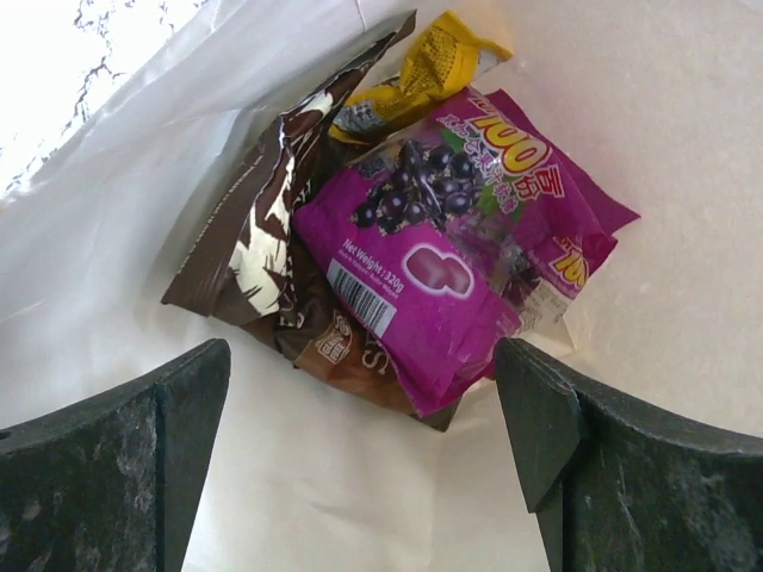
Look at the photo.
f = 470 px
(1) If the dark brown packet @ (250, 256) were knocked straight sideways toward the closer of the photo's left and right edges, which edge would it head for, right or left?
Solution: left
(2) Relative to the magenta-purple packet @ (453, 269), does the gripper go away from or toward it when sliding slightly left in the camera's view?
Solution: away from
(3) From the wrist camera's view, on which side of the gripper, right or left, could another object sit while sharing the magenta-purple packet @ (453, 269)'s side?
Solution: right
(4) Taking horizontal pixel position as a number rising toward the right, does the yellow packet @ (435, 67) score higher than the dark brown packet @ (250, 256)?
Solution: yes
